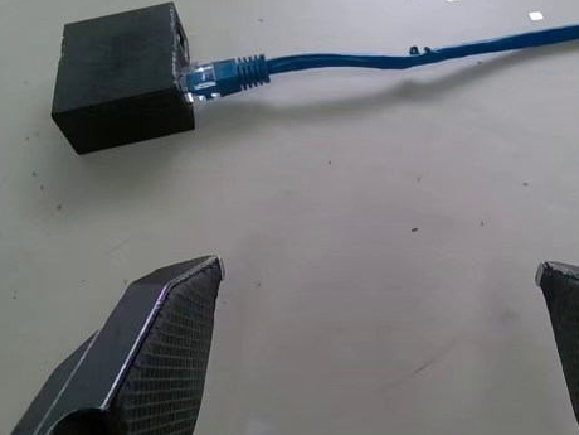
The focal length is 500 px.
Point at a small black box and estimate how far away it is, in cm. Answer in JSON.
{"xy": [120, 95], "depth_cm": 15.9}
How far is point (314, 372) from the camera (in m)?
0.12
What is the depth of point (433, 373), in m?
0.12
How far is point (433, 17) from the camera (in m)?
0.19
